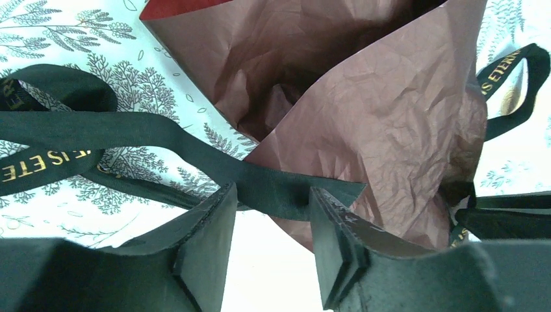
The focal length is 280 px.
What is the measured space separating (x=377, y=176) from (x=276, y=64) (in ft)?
0.338

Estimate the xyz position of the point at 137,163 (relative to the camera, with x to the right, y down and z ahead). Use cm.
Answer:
(-9.9, 0.3, 19.8)

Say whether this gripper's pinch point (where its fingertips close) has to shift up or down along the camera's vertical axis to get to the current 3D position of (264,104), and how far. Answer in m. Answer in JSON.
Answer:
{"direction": "up", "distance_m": 0.055}

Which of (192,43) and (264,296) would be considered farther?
(264,296)

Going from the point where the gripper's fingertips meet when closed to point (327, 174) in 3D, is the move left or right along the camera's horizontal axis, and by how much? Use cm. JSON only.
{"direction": "right", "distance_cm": 3.2}

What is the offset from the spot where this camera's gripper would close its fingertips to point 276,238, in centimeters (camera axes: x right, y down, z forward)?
(0.2, 5.1, 9.7)

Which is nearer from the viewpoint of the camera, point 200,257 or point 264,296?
point 200,257

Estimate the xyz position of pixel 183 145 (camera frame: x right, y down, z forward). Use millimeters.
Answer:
(-62, -9, 186)

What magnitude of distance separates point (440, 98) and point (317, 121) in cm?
8.1

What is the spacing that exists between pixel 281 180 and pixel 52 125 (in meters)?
0.132

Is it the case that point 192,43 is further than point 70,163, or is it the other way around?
point 70,163

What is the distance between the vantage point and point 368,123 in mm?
169

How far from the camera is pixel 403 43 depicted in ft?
0.478

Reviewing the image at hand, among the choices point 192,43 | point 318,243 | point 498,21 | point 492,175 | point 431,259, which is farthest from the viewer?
point 492,175

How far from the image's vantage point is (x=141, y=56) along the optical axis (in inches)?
7.45

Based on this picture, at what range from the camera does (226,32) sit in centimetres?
14.2

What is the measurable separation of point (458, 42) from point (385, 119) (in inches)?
2.20

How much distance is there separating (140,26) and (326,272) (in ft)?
0.625

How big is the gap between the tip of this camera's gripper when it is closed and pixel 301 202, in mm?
17

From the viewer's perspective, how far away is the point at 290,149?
147 mm

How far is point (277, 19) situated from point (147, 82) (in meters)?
0.102

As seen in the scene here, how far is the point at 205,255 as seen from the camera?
8.6 centimetres

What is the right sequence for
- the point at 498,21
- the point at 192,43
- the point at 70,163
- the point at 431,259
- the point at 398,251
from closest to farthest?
the point at 431,259
the point at 398,251
the point at 192,43
the point at 70,163
the point at 498,21

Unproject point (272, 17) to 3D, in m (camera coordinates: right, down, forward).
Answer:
(-0.002, -0.075, 0.148)

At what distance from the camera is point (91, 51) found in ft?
0.585

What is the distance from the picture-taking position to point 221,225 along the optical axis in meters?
0.110

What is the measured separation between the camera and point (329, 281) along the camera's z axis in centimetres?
9.5
